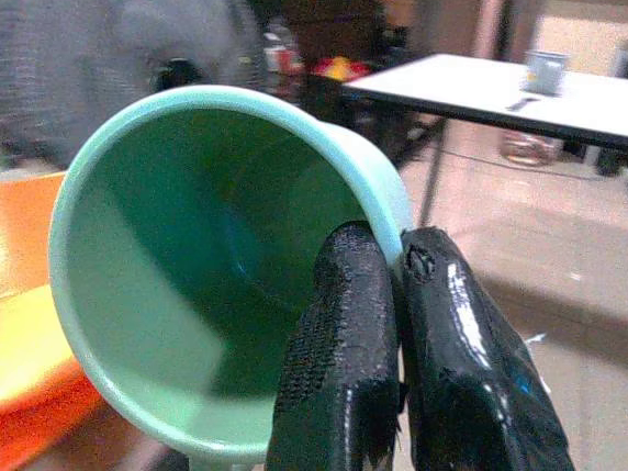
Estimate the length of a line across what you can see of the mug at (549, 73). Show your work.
True size ≈ 7.0 cm
Opposite edges: (527, 71), (562, 75)
Size in the image = √((562 − 527)² + (75 − 71)²) = 35 px
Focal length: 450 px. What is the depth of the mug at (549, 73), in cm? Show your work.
Depth = focal length × true size ÷ size in the image = 450 × 7.0 ÷ 35 = 90.0 cm
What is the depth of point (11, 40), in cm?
62.7
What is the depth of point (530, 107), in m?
0.832
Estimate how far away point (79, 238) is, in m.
0.096
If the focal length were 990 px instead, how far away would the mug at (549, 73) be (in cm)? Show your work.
Depth = focal length × true size ÷ size in the image = 990 × 7.0 ÷ 35 = 198.0 cm
